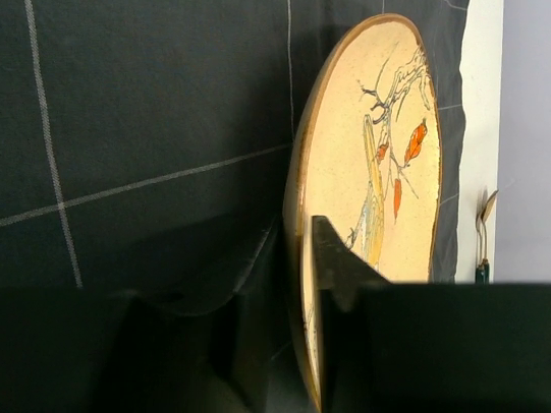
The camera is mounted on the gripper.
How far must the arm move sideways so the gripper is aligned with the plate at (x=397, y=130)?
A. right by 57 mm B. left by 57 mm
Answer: A
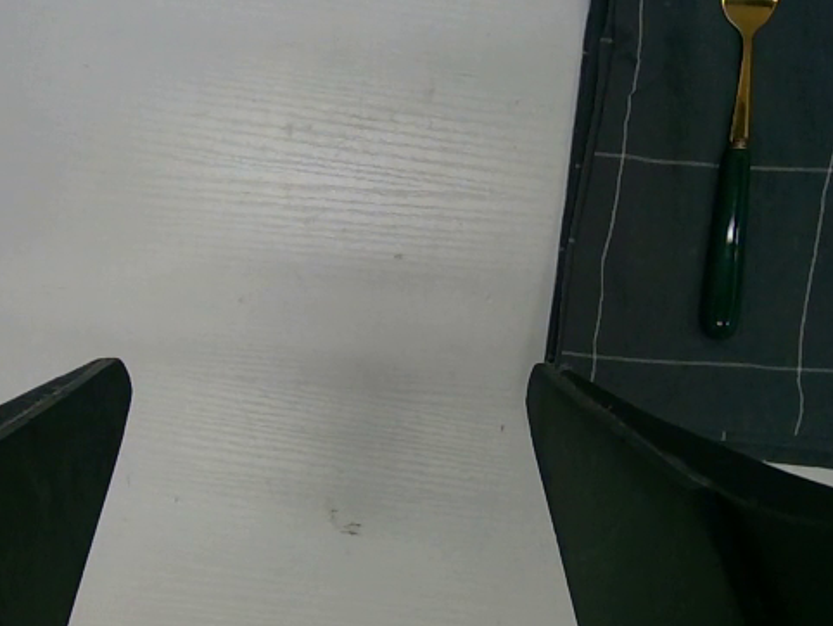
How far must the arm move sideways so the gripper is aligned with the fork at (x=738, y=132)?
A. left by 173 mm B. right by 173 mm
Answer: B
